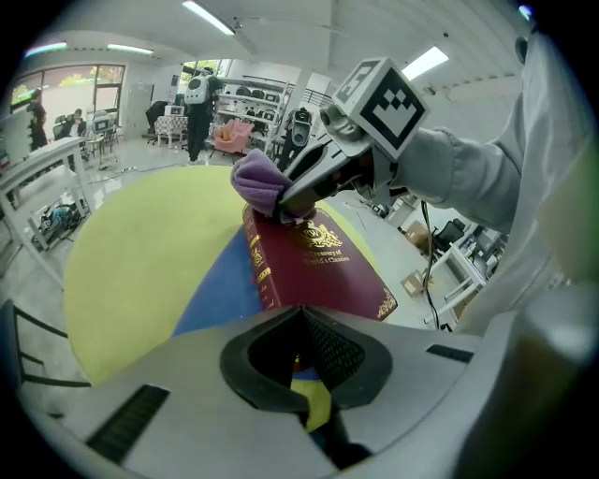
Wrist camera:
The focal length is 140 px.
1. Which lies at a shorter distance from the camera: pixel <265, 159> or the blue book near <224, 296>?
It looks like the blue book near <224, 296> is nearer.
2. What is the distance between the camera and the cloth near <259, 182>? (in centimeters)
The cloth near <259, 182> sits about 16.7 cm away.
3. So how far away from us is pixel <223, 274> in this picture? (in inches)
About 5.9 in.
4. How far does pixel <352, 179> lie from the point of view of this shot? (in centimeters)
About 15.3 cm from the camera.
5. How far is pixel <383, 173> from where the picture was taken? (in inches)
That's 5.2 in.
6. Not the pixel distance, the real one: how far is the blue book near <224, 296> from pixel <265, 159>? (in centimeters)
approx 16.8 cm
